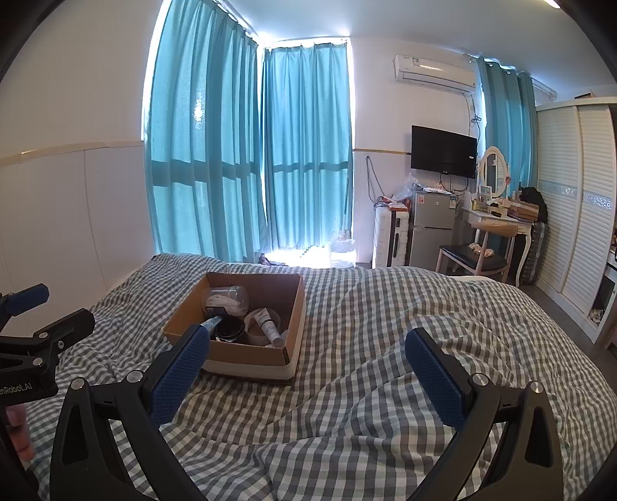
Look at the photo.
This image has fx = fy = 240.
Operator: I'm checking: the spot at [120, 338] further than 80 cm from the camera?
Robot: No.
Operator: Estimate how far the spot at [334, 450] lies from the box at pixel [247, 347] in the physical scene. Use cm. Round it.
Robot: 19 cm.
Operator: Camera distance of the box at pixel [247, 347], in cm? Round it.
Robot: 32 cm.
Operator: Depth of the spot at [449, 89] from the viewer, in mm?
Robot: 1662 mm.
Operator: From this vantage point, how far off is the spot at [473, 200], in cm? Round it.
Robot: 182 cm.
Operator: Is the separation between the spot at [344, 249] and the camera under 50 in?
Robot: No.
